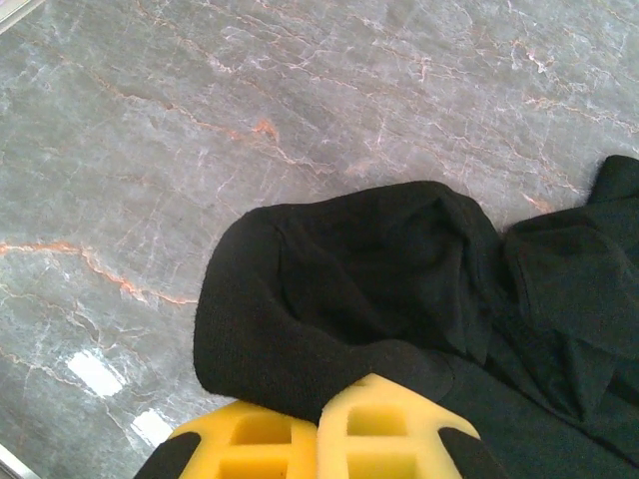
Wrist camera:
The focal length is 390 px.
Query: Need depth of the spot at pixel x=120, y=173 from the camera.
A: 0.272 meters
B: 0.154 meters
C: 0.481 meters
Result: A
Query: Need depth of the spot at pixel x=445, y=33 from the camera.
A: 0.325 meters
B: 0.507 meters
Result: A
Query: Need depth of the spot at pixel x=324, y=242 from the camera.
A: 0.276 meters
B: 0.160 meters
C: 0.054 meters
D: 0.093 meters
Result: A
Query: Need depth of the spot at pixel x=127, y=146 from the camera.
A: 0.275 meters
B: 0.061 meters
C: 0.129 meters
D: 0.585 meters
Result: A
Query: Need depth of the spot at pixel x=266, y=228 from the camera.
A: 0.460 meters
B: 0.780 meters
C: 0.160 meters
D: 0.272 meters
Result: D
Query: Need depth of the spot at pixel x=134, y=233 from the camera.
A: 0.271 meters
B: 0.152 meters
Result: A
Query: Tell me the distance from the camera to the spot at pixel x=572, y=280.
A: 0.375 meters
B: 0.567 meters
C: 0.856 meters
D: 0.249 meters
Result: D
Query: Could you work out the distance between the spot at pixel x=445, y=33 and the spot at pixel x=134, y=233?
A: 0.201 meters
B: 0.137 meters
C: 0.429 meters
D: 0.293 meters
Result: D
